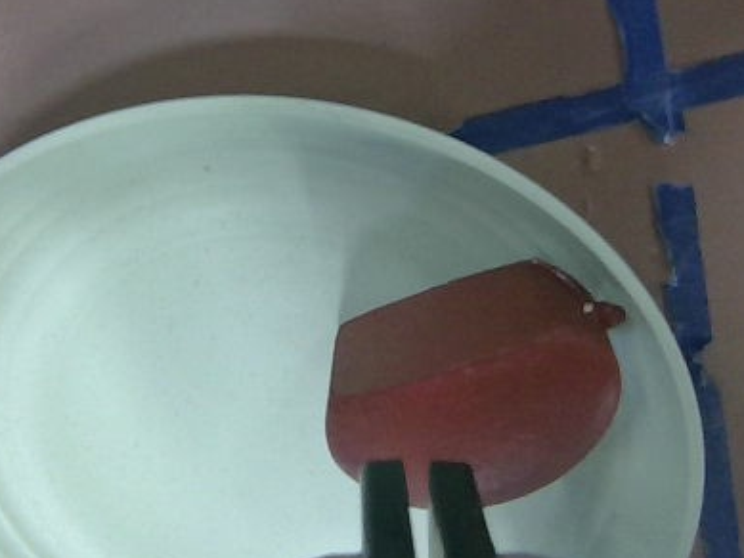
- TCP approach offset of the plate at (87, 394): 6 cm
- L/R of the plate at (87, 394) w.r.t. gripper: left
